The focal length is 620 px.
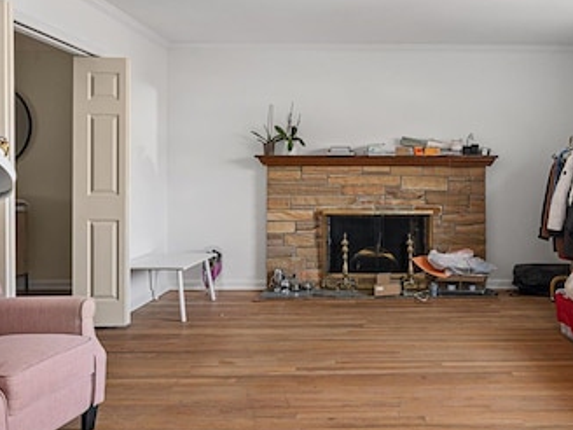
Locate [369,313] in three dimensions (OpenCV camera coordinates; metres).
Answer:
(0.73, 0.85, 5.33)

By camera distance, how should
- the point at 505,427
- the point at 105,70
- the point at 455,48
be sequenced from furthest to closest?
1. the point at 455,48
2. the point at 105,70
3. the point at 505,427

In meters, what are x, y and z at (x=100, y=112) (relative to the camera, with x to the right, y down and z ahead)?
(-1.42, -0.81, 5.09)

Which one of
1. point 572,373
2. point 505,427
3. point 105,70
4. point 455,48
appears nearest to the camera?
point 505,427

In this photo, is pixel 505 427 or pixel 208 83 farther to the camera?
pixel 208 83

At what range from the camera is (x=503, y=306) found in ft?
17.6

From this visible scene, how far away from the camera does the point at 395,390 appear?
3366mm

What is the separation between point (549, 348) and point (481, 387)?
97cm

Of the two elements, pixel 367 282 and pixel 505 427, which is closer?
pixel 505 427

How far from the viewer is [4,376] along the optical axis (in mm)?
2456

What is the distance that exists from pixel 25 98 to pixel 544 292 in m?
5.51

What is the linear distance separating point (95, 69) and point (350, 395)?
329 centimetres

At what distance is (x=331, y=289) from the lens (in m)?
6.33

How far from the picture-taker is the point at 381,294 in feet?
20.1

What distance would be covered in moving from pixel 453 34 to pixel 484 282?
246cm

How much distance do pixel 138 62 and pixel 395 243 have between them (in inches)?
121

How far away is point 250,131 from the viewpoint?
6.53 meters

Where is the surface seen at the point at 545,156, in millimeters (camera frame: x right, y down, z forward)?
(2747, -616, 6184)

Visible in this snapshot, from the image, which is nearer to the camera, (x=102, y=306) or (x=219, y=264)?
(x=102, y=306)

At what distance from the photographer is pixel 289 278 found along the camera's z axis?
6.40 metres

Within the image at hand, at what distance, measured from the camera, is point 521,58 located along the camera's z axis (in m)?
6.14

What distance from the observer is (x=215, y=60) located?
6.56 meters

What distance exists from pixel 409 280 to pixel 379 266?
37cm
